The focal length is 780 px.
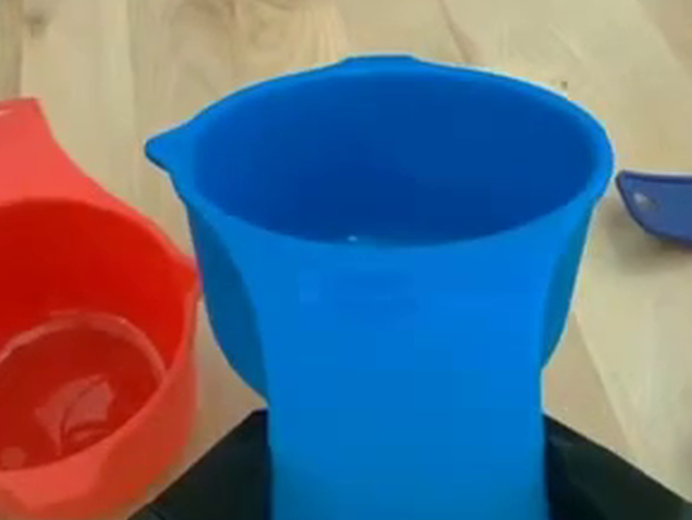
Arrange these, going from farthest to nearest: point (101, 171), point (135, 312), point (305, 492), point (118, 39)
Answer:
1. point (118, 39)
2. point (101, 171)
3. point (135, 312)
4. point (305, 492)

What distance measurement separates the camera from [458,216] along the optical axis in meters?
0.159

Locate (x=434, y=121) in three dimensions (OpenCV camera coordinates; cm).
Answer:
(1.7, -2.7, 15.4)

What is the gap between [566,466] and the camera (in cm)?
8.4

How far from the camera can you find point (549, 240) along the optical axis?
108 millimetres

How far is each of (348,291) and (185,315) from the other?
0.108 m

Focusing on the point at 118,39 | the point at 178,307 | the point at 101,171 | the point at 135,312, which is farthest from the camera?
the point at 118,39

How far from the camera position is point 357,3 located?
35.6cm

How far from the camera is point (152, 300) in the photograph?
0.749ft

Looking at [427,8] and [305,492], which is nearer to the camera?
[305,492]

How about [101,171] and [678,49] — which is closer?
[101,171]

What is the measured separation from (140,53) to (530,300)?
0.883 ft

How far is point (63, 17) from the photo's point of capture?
1.113 feet

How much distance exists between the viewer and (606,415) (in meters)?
0.245

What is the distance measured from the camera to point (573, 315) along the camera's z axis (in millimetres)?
266

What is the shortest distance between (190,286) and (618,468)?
139 millimetres

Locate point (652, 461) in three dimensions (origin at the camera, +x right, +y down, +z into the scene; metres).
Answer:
(0.093, 0.061, 0.237)

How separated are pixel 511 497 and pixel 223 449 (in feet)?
0.108

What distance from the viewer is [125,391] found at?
232 millimetres

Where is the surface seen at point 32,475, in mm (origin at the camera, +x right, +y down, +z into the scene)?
(-71, 49, 168)

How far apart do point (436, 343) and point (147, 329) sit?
0.159 meters

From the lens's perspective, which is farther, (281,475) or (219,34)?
(219,34)

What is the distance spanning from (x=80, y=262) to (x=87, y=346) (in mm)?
29
